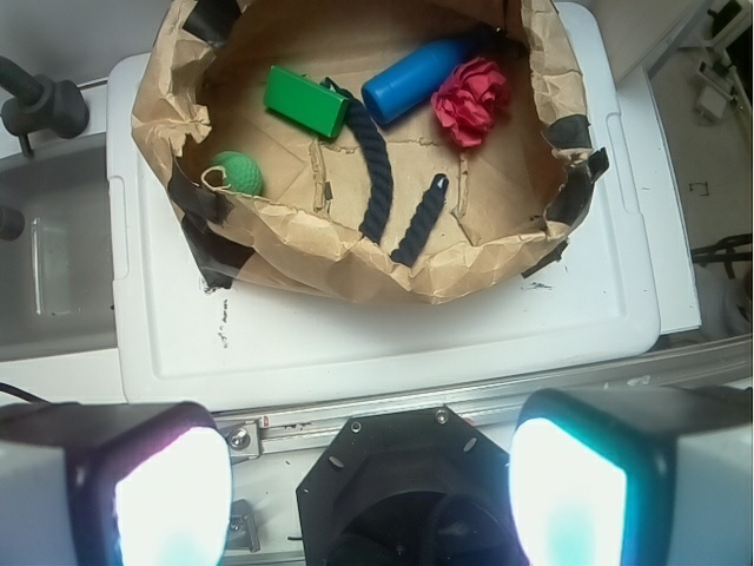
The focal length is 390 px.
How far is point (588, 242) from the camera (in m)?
0.305
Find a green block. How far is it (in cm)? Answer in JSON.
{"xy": [306, 100], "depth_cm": 28.9}
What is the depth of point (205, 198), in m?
0.198
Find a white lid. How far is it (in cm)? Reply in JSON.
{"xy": [389, 331], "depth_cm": 30.1}
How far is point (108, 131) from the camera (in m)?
0.317
